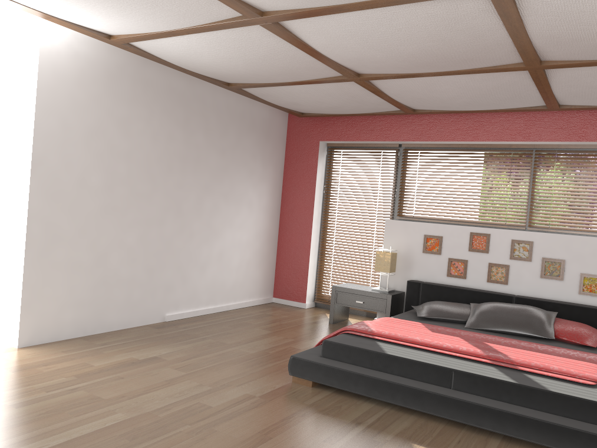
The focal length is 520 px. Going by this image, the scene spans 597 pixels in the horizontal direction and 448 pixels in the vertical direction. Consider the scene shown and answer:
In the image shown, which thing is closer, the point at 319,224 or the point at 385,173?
the point at 385,173

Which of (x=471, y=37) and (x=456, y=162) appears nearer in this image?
(x=471, y=37)

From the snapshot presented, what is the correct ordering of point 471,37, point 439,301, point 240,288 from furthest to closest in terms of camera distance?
point 240,288 > point 439,301 > point 471,37

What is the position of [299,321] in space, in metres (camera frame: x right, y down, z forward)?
(0.01, 1.07, 5.74)

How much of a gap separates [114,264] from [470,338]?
3.05 m

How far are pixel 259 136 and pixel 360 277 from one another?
6.89ft

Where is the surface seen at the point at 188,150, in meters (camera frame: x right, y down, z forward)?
(-1.11, -0.75, 5.27)

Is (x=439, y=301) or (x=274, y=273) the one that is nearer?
(x=439, y=301)

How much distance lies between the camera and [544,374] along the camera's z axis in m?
3.22

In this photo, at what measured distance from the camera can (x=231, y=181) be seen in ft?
19.3

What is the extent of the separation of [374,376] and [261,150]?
3647 mm

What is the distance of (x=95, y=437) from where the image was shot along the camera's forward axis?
102 inches

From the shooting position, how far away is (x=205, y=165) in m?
5.52

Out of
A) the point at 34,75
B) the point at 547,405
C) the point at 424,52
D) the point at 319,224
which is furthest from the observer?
the point at 319,224

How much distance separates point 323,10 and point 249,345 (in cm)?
282

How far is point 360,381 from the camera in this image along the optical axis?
133 inches

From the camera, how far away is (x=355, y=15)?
3036 millimetres

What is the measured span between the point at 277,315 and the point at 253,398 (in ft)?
8.87

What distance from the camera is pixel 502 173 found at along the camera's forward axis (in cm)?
556

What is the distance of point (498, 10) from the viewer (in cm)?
280

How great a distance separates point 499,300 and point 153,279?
3362mm

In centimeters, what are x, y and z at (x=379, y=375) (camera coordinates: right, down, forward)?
(52, 98, 339)

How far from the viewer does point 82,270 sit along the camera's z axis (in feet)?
14.2
